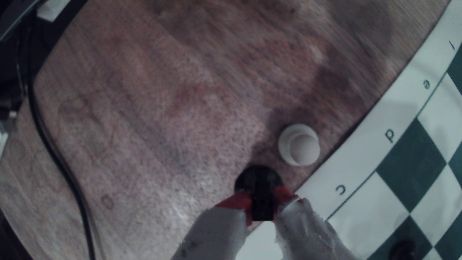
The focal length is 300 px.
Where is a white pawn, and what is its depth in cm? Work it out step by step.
Position in the image: (298, 146)
Edge pixels: (296, 123), (300, 165)
Size in the image = √((300 - 296)² + (165 - 123)²) = 42 px
Actual size ≈ 1.9 cm
Depth = focal length × actual size / size in the image = 300 × 1.9 / 42 = 13.6 cm
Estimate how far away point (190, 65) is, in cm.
13.7
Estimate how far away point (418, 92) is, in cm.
12.8
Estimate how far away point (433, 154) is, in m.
0.130
